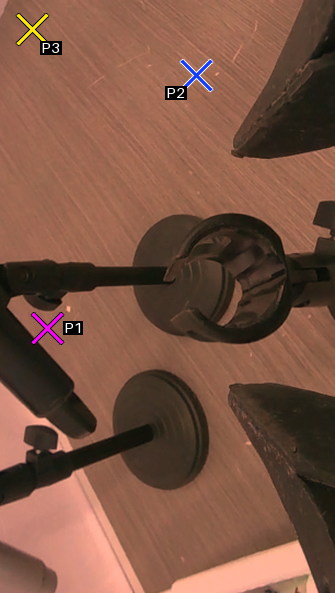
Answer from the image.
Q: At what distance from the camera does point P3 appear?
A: Approx. 23.1 inches
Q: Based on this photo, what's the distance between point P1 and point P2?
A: Approx. 13.3 inches
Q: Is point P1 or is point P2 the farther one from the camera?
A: Point P1
